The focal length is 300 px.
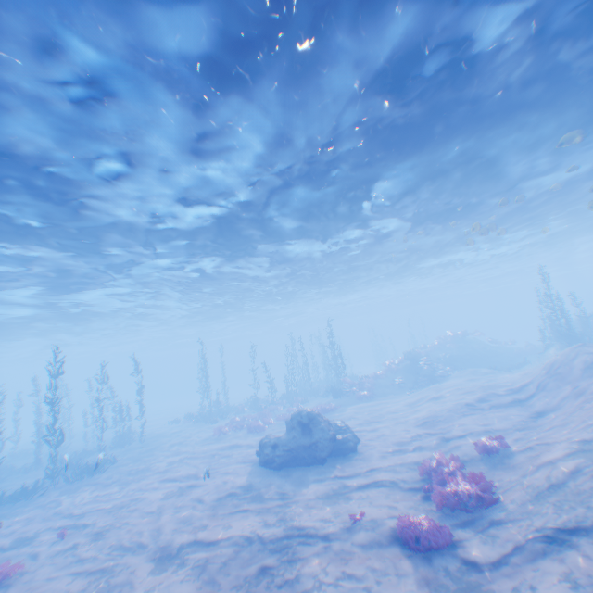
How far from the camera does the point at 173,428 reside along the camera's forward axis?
97.5 ft

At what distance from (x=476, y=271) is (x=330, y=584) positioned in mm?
47348

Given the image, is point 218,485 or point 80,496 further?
point 80,496

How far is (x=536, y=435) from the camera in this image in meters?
10.8

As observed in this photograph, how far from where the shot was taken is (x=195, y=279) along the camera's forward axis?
25.2 m

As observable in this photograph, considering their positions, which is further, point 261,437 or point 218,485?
point 261,437

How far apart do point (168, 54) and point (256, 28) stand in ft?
7.38

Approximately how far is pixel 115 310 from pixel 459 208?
32699 mm

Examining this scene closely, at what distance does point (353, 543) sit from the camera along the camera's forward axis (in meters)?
7.78

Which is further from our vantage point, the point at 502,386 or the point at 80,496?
the point at 502,386

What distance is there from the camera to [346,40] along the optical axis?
25.3 ft

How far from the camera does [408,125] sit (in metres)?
11.2

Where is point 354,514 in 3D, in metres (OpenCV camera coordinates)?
(1.75, 6.58, 8.95)

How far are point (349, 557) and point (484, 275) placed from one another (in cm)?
5354

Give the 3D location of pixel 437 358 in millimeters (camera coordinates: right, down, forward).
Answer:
(14744, 6429, 30938)

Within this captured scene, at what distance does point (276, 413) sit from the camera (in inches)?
1024

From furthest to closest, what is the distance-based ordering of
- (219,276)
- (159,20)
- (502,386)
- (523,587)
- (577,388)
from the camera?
(219,276)
(502,386)
(577,388)
(159,20)
(523,587)

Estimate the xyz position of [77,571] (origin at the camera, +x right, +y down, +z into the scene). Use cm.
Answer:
(-640, 803, 866)

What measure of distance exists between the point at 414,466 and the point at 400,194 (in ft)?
43.7

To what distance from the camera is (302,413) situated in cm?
1530

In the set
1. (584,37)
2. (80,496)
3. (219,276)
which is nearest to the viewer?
(584,37)

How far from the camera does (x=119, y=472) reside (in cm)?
1789

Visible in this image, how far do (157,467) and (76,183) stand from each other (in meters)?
15.6
